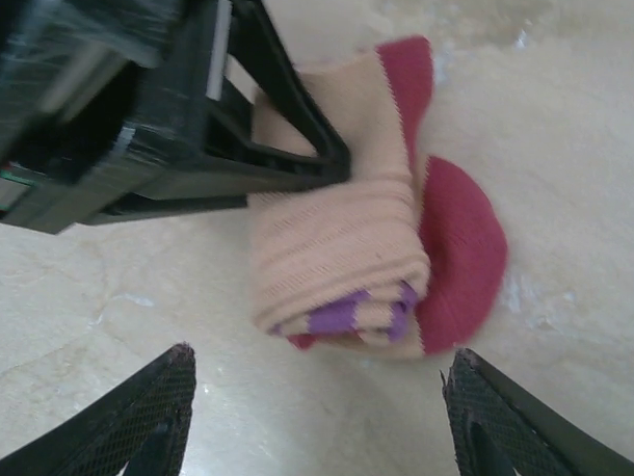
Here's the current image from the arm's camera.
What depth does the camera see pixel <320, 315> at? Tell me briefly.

I'd estimate 11.9 centimeters.

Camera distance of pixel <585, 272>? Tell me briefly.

I'd say 14.7 centimeters.

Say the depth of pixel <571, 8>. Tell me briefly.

It's about 19.1 centimeters away.

